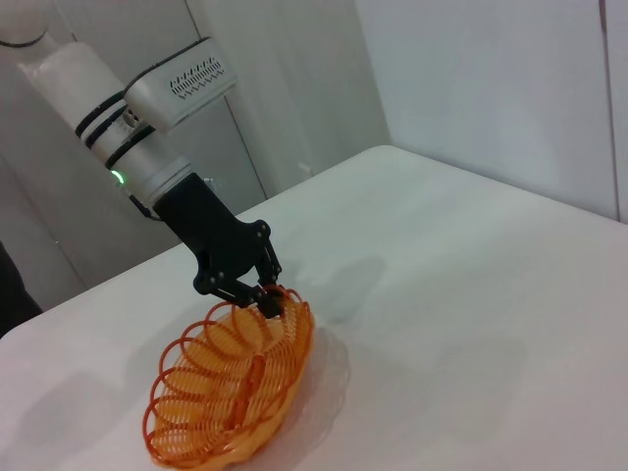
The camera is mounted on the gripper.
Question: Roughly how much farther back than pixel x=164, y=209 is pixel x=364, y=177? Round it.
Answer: 0.38 m

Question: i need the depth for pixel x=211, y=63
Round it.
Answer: 0.45 m

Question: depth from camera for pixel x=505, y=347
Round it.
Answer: 0.49 m

